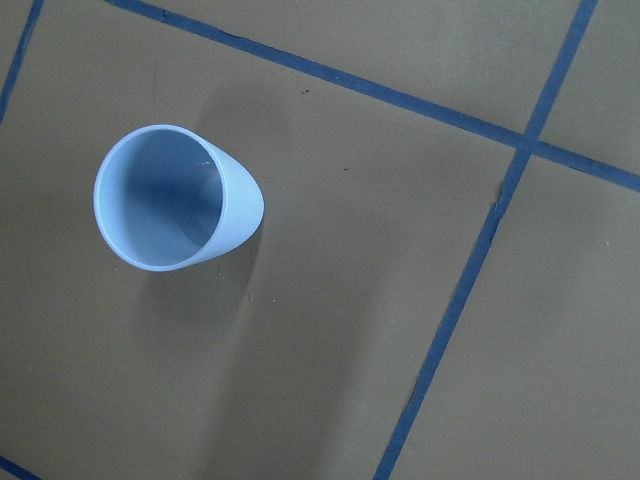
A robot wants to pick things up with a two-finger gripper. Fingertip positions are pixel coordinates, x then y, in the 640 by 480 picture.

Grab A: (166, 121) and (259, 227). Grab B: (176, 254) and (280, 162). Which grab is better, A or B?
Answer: A

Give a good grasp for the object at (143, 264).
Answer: [[217, 267], [234, 147]]

